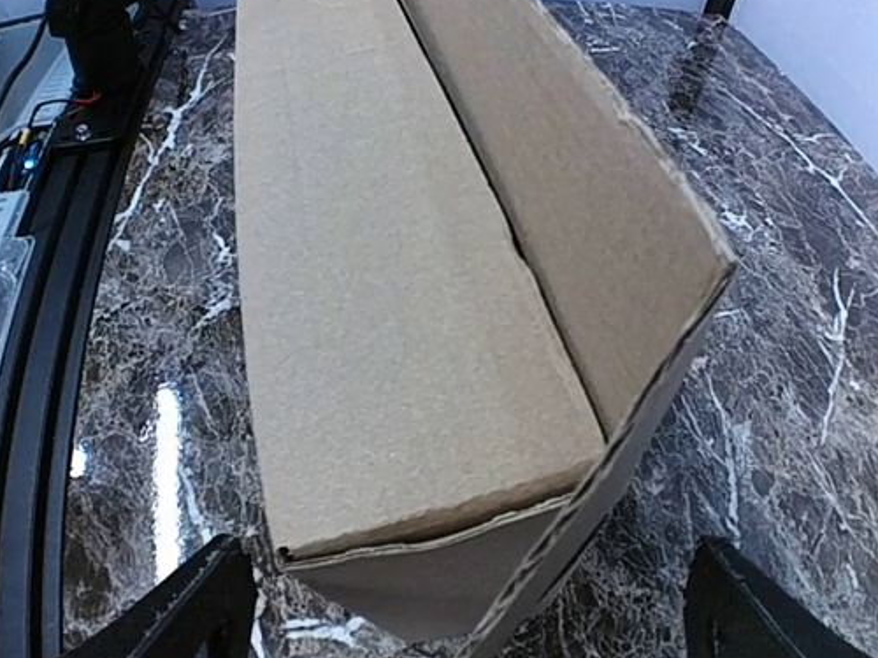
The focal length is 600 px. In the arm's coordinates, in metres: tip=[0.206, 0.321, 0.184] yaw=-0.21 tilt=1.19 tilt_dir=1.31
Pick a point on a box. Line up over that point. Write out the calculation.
Box: pixel (483, 267)
Spot straight below the gripper: (447, 615)
Error right in the picture: about 0.000 m
Error up in the picture: about 0.056 m
Picture right, in the arm's axes = (cos(yaw), sin(yaw)) = (cos(-0.21), sin(-0.21)) = (0.978, -0.208)
Picture up, in the arm's axes = (-sin(yaw), cos(yaw)) = (0.208, 0.978)
Move = error right * picture right + error up * picture up = 0.000 * (0.978, -0.208) + 0.056 * (0.208, 0.978) = (0.012, 0.055) m
Goal = tip + move = (0.206, 0.321) + (0.012, 0.055) = (0.218, 0.376) m
Distance to move = sqrt(0.012^2 + 0.055^2) = 0.056 m
Lined up before moving (within 0.02 m)? 0.056 >= 0.02, so no
